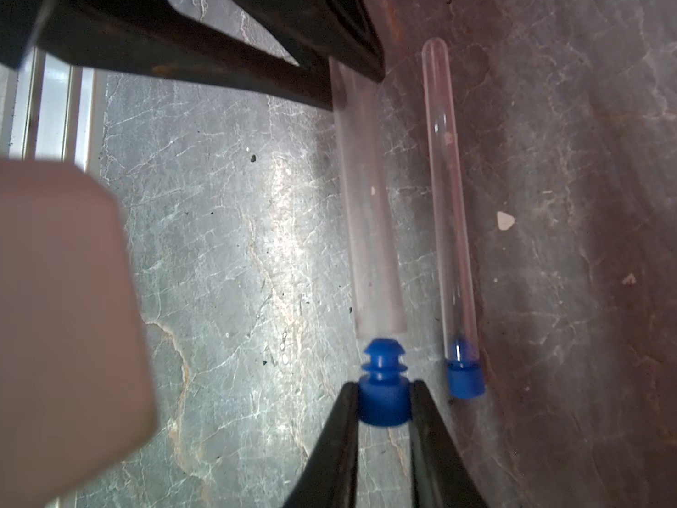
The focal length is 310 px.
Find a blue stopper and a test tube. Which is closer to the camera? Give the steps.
Blue stopper: pixel (383, 409), depth ~ 8.7 cm
Test tube: pixel (453, 256), depth ~ 15.5 cm
Depths: 8.7 < 15.5
Closer to the camera: blue stopper
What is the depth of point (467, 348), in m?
0.138
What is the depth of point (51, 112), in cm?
20.1
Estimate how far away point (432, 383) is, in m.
0.148
